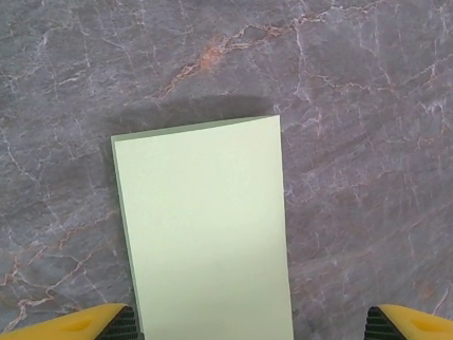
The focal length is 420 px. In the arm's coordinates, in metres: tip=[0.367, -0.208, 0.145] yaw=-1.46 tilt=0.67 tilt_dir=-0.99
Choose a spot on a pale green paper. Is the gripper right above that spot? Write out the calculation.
Pale green paper: pixel (202, 184)
Spot straight below the gripper: (96, 206)
Error right in the image ≈ 0.050 m
Error up in the image ≈ 0.008 m
Image right, in the arm's axes = (cos(yaw), sin(yaw)) = (cos(-1.46), sin(-1.46)) = (0.111, -0.994)
Image up, in the arm's axes = (-sin(yaw), cos(yaw)) = (0.994, 0.111)
Move = error right × image right + error up × image up = 0.050 × (0.111, -0.994) + 0.008 × (0.994, 0.111) = (0.014, -0.049) m
New position = tip + move = (0.367, -0.208) + (0.014, -0.049) = (0.381, -0.257) m
Distance to move = √(0.014² + (-0.049)²) = 0.051 m
Lined up (within 0.02 m)? 0.051 ≥ 0.02, so no
